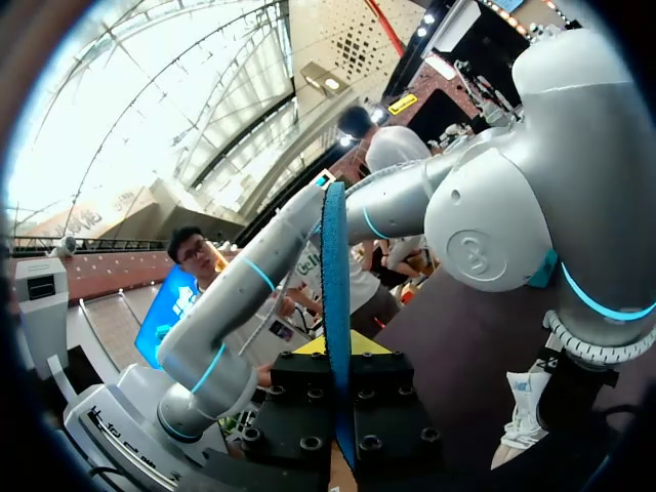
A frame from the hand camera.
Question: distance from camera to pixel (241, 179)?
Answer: Roughly 6.19 metres from the viewpoint.

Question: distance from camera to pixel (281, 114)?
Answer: Roughly 5.51 metres from the viewpoint.

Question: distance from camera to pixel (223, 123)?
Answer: Roughly 4.31 metres from the viewpoint.

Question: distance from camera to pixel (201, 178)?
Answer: Roughly 5.00 metres from the viewpoint.

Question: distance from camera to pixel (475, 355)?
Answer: Roughly 0.43 metres from the viewpoint.

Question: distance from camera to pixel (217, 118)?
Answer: Roughly 4.02 metres from the viewpoint.

